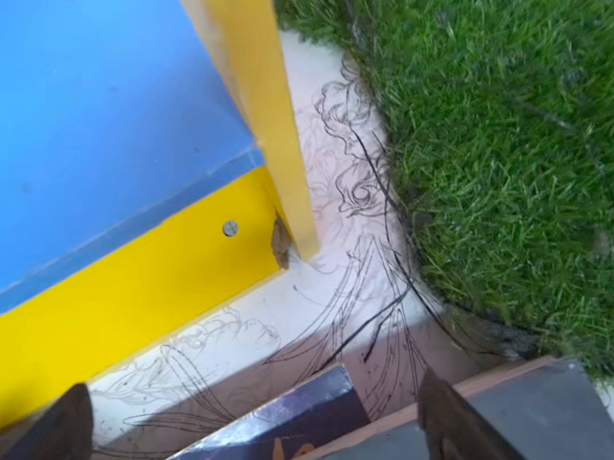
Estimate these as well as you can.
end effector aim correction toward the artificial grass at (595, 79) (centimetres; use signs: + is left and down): (-16, -5)
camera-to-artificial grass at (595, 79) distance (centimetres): 19
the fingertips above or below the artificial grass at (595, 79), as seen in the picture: below
